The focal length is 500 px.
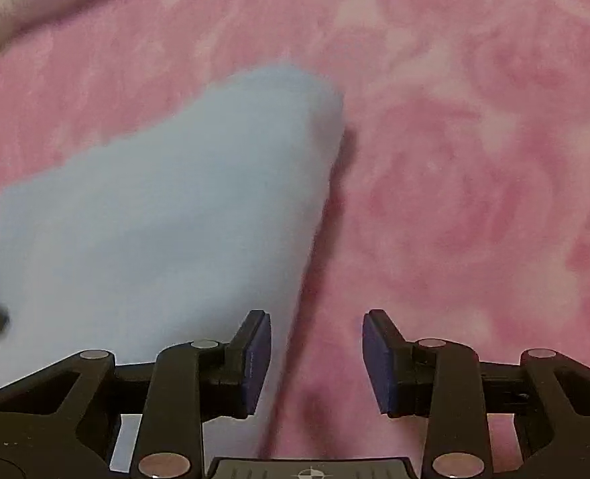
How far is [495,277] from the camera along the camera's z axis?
16.9cm

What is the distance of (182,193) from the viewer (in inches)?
8.17

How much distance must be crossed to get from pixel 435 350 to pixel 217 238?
0.114 metres

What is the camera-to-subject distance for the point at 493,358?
6.00 inches

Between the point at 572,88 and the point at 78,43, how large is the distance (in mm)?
684

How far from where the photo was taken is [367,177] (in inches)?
9.05

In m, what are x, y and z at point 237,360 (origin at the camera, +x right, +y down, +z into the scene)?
(-0.012, 0.025, 0.100)

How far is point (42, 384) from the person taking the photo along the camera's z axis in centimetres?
7.9

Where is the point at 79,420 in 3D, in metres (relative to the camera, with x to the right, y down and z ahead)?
(-0.033, 0.028, 0.067)

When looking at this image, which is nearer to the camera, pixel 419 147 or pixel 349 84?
pixel 419 147

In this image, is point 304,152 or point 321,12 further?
point 321,12

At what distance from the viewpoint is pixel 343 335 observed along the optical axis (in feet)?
0.606

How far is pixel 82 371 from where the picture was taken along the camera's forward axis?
0.083m

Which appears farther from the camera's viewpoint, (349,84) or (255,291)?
(349,84)

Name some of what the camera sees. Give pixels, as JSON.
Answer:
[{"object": "cloth", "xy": [163, 220]}]

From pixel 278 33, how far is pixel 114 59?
0.256 m

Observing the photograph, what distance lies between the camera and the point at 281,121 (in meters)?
0.226

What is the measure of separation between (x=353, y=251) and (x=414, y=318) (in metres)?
0.043
